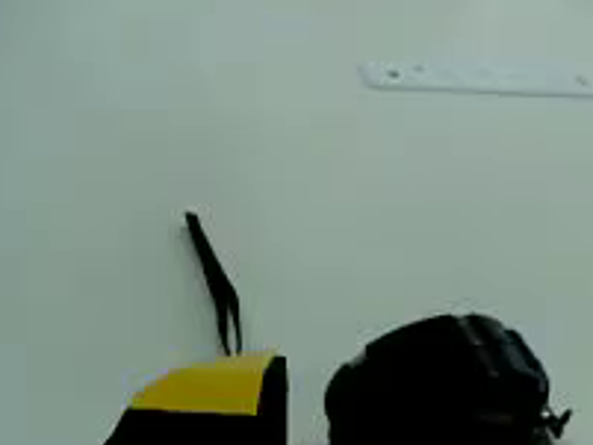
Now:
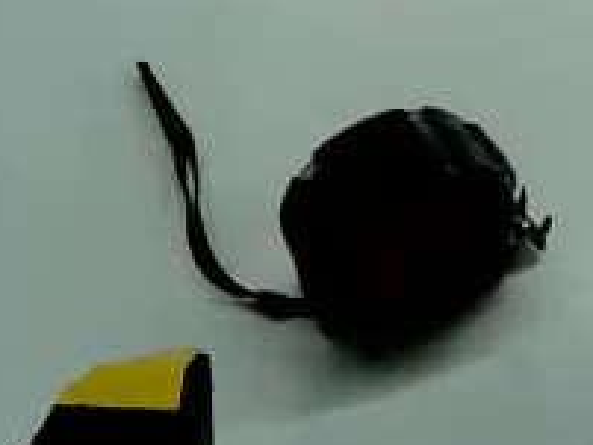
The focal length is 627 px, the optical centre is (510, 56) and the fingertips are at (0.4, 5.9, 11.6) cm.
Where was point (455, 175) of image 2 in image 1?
[497, 379]
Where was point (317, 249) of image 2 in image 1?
[354, 424]
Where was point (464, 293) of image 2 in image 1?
out of view
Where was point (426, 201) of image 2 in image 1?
[468, 393]
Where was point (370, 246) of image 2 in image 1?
[411, 426]
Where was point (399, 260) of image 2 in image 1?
[436, 441]
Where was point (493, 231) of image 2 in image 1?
[523, 427]
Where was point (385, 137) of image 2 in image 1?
[433, 338]
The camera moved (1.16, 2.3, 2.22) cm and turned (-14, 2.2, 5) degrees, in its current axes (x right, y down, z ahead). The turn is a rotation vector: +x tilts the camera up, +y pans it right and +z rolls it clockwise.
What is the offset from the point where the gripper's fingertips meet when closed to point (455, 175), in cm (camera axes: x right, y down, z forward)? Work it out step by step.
In image 1: (497, 379)
Lens distortion: large, but it has little effect on this depth
Corrected for the turn = (497, 379) rotated by (14, -2.2, -5) degrees = (494, 205)
Parallax in x = 494 - 455 = 39 px
Pixels from centre = 494 - 510 = -16 px
Depth = (focal length * move right - pixels from centre * move ahead) / parallax = (627 * 1.16 - (-16) * 2.22) / 39 = (727.32 - (-35.52)) / 39 = 762.84 / 39 = 19.6 cm
Right of the camera = (x - centre x) * depth / focal length = (455 - 510) * 19.6 / 627 = -1.7 cm
Down from the camera = (y - centre y) * depth / focal length = (175 - 56) * 19.6 / 627 = 3.7 cm
Offset = (right, down, depth) - fingertips = (-1.7, 3.7, 19.6) - (0.4, 5.9, 11.6) = (-2.1, -2.2, 8.0) cm
Would closing now pinch that exact spot? no
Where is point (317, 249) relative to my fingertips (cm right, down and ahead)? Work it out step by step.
In image 1: (354, 424)
Lens distortion: large, but it has little effect on this depth
Corrected for the turn = (354, 424) rotated by (14, -2.2, -5) degrees = (369, 255)
Parallax in x = 369 - 317 = 52 px
Pixels from centre = 369 - 510 = -141 px
Depth = (focal length * move right - pixels from centre * move ahead) / parallax = (627 * 1.16 - (-141) * 2.22) / 52 = (727.32 - (-313.02)) / 52 = 1040.34 / 52 = 20.0 cm
Right of the camera ≈ -6.6 cm
Down from the camera ≈ 6.6 cm
Offset = (right, down, depth) - fingertips = (-6.6, 6.6, 20.0) - (0.4, 5.9, 11.6) = (-7.0, 0.7, 8.4) cm
Would closing now pinch that exact spot? no
